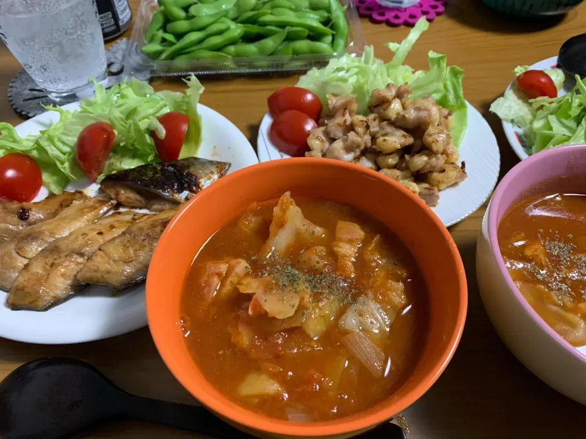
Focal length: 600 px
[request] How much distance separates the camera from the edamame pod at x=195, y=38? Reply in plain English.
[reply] The depth is 427 millimetres.
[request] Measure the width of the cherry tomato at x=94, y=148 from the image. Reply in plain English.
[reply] Approximately 20 millimetres.
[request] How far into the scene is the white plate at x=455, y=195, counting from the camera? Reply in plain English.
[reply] Roughly 328 millimetres from the viewpoint.
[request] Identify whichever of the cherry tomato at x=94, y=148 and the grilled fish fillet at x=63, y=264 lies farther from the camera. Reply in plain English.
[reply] The cherry tomato is farther.
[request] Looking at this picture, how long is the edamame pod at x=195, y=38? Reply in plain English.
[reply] Best guess, 58 millimetres.
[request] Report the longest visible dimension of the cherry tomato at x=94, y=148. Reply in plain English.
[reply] Best guess, 34 millimetres.
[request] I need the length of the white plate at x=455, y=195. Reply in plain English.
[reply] I'd guess 138 millimetres.
